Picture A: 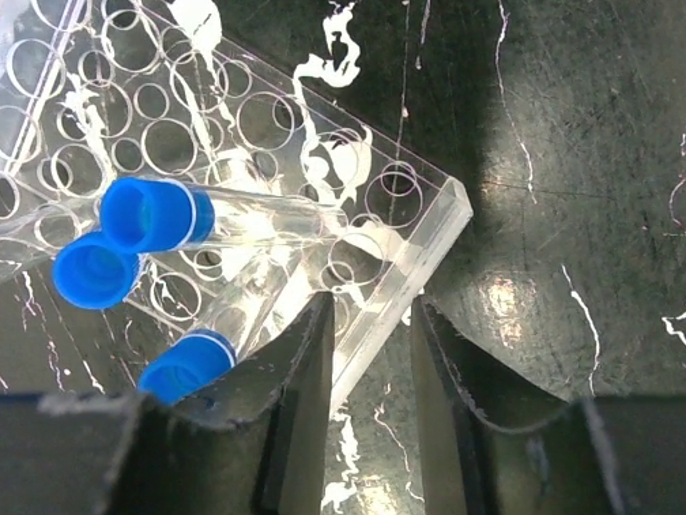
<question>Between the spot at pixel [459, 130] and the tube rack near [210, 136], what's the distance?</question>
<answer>7.8 centimeters</answer>
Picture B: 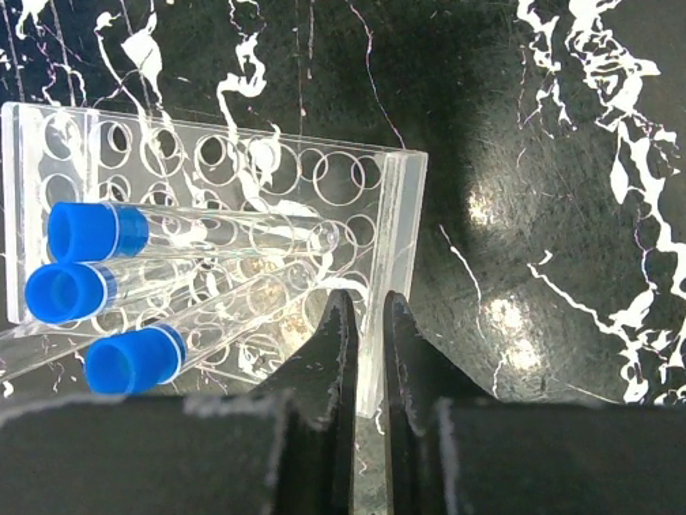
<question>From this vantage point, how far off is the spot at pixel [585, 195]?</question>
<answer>20.0 centimeters</answer>
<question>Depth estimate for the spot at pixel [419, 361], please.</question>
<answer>9.6 centimeters</answer>
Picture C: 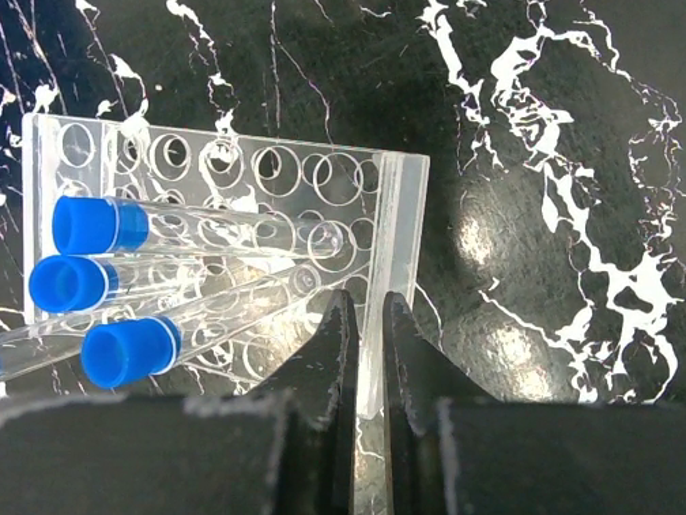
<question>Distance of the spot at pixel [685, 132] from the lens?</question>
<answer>21.5 centimeters</answer>
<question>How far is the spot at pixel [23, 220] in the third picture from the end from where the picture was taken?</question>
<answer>18.7 centimeters</answer>
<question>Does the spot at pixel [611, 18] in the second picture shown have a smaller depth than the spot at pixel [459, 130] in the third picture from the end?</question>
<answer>no</answer>
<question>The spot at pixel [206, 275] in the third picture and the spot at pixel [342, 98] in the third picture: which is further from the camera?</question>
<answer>the spot at pixel [342, 98] in the third picture</answer>
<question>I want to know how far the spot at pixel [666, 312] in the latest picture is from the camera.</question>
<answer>23.1 centimeters</answer>
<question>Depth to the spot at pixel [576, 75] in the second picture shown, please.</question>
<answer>18.9 centimeters</answer>
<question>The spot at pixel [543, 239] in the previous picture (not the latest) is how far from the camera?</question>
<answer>20.7 centimeters</answer>
